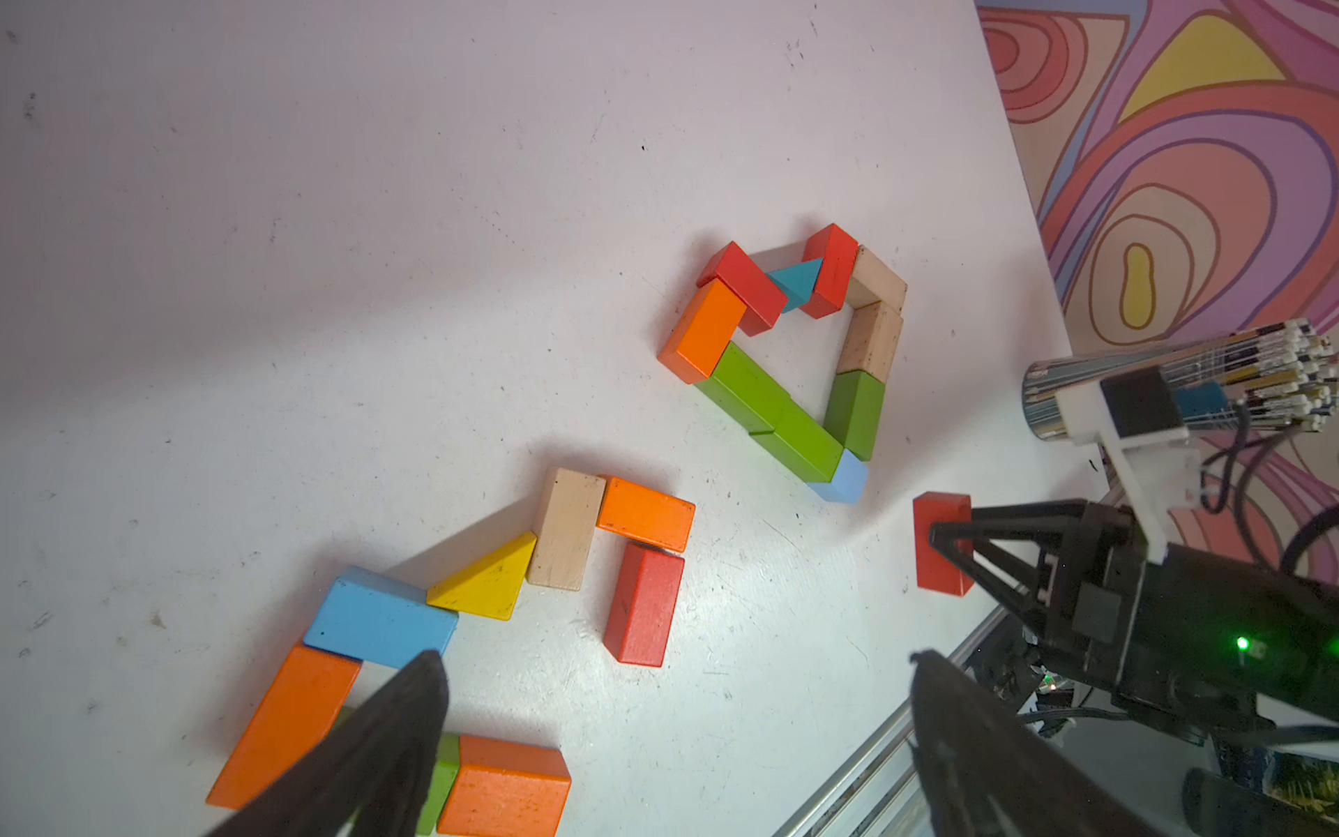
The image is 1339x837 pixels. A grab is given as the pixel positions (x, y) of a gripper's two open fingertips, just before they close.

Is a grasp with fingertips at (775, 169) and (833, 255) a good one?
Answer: No

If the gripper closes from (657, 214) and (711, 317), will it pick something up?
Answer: No

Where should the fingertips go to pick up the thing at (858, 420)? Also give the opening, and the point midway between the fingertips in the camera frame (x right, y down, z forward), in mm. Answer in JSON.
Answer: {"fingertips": [[775, 261], [794, 324]], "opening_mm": 48, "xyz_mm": [89, -87, 369]}

